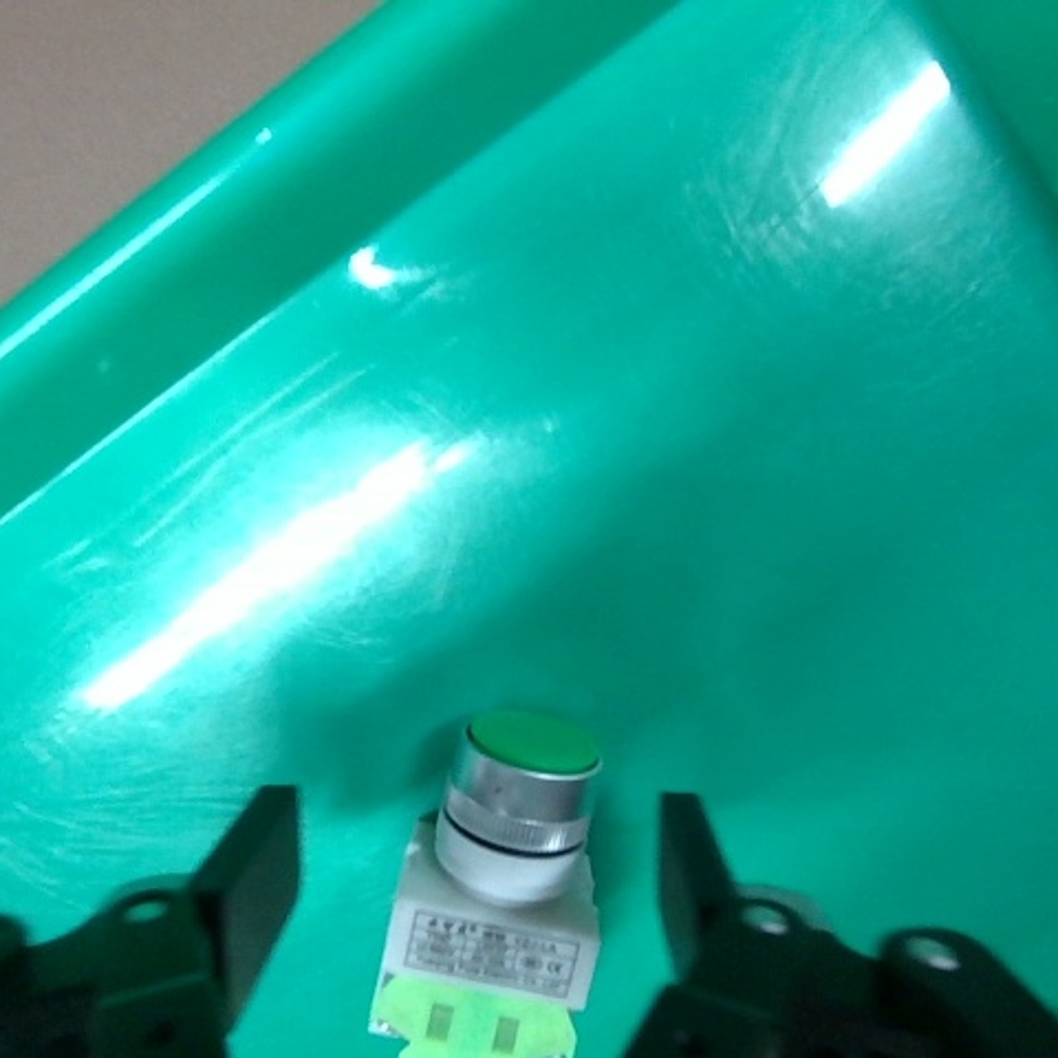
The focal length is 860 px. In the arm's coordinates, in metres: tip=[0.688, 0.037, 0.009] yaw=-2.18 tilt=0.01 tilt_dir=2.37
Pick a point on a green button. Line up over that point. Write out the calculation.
Green button: at (521, 739)
Spot straight below the gripper: (477, 861)
Error right in the picture ≈ 0.009 m
Error up in the picture ≈ 0.027 m
Picture right, in the arm's axes = (cos(yaw), sin(yaw)) = (cos(-2.18), sin(-2.18)) = (-0.572, -0.820)
Picture up, in the arm's axes = (-sin(yaw), cos(yaw)) = (0.820, -0.572)
Move = error right × picture right + error up × picture up = 0.009 × (-0.572, -0.820) + 0.027 × (0.820, -0.572) = (0.017, -0.023) m
Target = tip + move = (0.688, 0.037) + (0.017, -0.023) = (0.705, 0.014) m
Length of the move = √(0.017² + (-0.023)²) = 0.029 m
Already lined up (within 0.02 m)? 0.029 ≥ 0.02, so no
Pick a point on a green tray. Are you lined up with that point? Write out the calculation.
Green tray: at (713, 380)
Spot straight below the gripper: (477, 861)
Error right in the picture ≈ 0.047 m
Error up in the picture ≈ 0.092 m
Picture right, in the arm's axes = (cos(yaw), sin(yaw)) = (cos(-2.18), sin(-2.18)) = (-0.572, -0.820)
Picture up, in the arm's axes = (-sin(yaw), cos(yaw)) = (0.820, -0.572)
Move = error right × picture right + error up × picture up = 0.047 × (-0.572, -0.820) + 0.092 × (0.820, -0.572) = (0.049, -0.091) m
Target = tip + move = (0.688, 0.037) + (0.049, -0.091) = (0.737, -0.054) m
Length of the move = √(0.049² + (-0.091)²) = 0.103 m
Lined up (within 0.02 m)? 0.103 ≥ 0.02, so no
